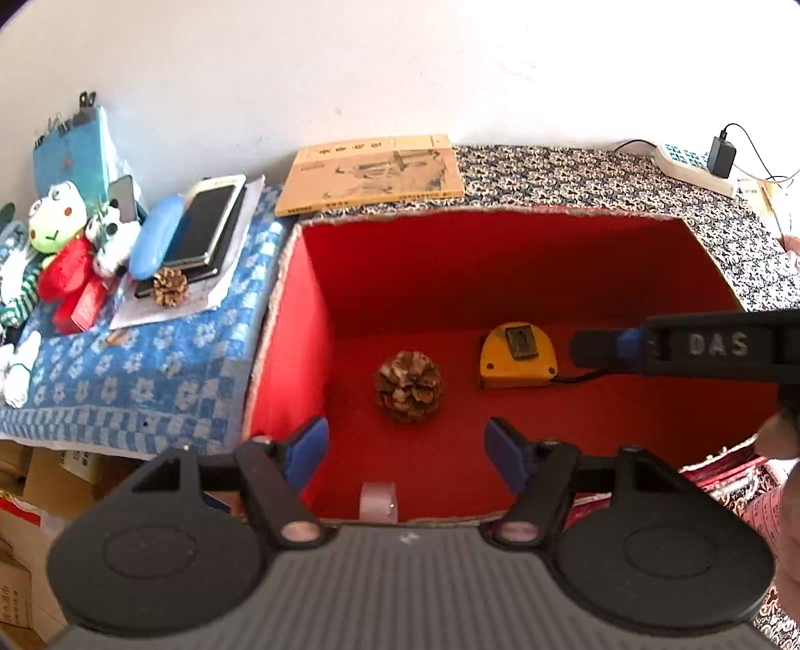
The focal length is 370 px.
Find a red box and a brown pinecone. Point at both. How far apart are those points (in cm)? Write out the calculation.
Red box: pixel (310, 320), depth ~ 25.0 cm
Brown pinecone: pixel (409, 386), depth ~ 25.2 cm
Difference across the image ~ 8.2 cm
Depth difference = 25.2 - 25.0 = 0.2 cm
Total distance = sqrt(difference across the image**2 + depth difference**2) = sqrt(8.2**2 + 0.2**2) = 8.2 cm
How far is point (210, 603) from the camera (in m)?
0.04
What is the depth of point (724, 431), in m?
0.18
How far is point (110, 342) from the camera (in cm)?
36.4
